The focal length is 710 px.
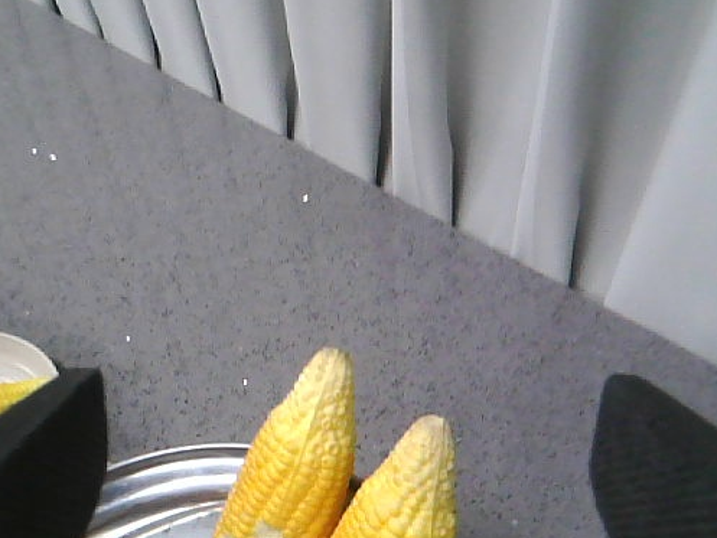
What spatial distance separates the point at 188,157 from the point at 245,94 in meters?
0.10

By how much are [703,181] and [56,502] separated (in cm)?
41.8

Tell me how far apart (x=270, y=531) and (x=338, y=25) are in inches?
17.01

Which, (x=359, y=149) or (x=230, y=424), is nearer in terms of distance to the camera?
(x=230, y=424)

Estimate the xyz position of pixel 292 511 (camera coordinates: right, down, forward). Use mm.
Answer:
(-25, 91, 271)

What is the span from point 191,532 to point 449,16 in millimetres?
380

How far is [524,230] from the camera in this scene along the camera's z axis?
56.1cm

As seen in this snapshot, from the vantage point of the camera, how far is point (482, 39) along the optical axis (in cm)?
51.7

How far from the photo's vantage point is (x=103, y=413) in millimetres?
112

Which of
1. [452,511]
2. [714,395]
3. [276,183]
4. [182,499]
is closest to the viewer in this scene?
[452,511]

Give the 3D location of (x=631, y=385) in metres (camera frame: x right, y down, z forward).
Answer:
(0.042, 0.018, 0.111)

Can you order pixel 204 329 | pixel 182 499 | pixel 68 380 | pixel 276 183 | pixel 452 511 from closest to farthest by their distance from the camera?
pixel 68 380, pixel 452 511, pixel 182 499, pixel 204 329, pixel 276 183

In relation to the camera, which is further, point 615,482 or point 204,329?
point 204,329

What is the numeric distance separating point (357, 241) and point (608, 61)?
0.859 ft

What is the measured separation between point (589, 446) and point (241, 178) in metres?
0.41

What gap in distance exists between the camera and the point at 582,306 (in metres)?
0.55

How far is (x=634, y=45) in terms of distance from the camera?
0.43 m

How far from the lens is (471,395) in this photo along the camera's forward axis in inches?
19.66

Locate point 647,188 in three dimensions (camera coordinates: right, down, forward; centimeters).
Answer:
(18.8, -5.3, 46.5)

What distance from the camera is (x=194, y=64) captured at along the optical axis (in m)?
0.80

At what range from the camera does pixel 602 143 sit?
481mm

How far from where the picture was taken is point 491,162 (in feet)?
1.89

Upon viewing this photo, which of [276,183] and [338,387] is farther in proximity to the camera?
[276,183]
